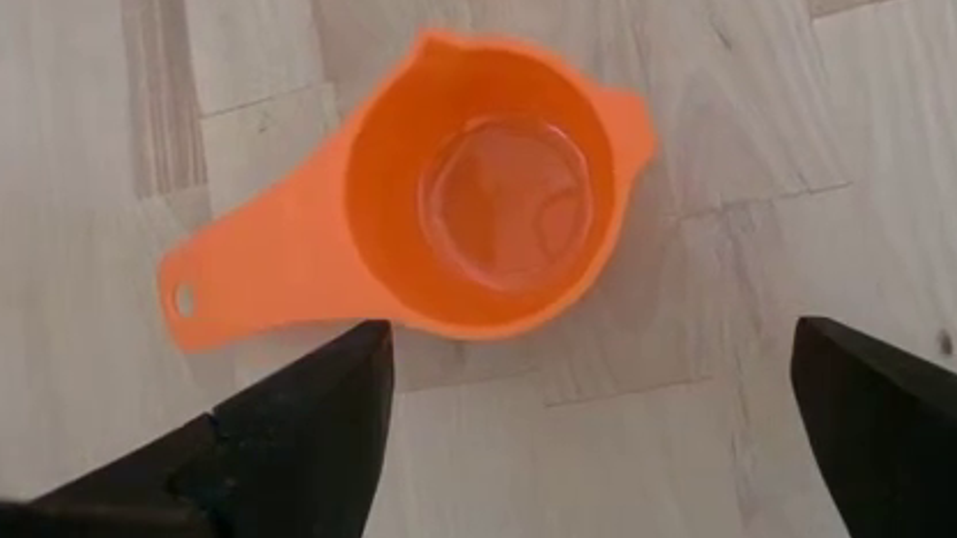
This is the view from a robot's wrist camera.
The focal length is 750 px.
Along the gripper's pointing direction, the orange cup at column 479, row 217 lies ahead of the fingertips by 4.1 in.
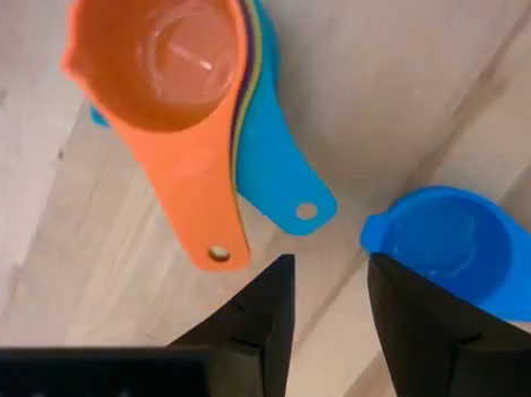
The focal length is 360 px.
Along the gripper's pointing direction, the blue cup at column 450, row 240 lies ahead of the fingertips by 2.9 in.
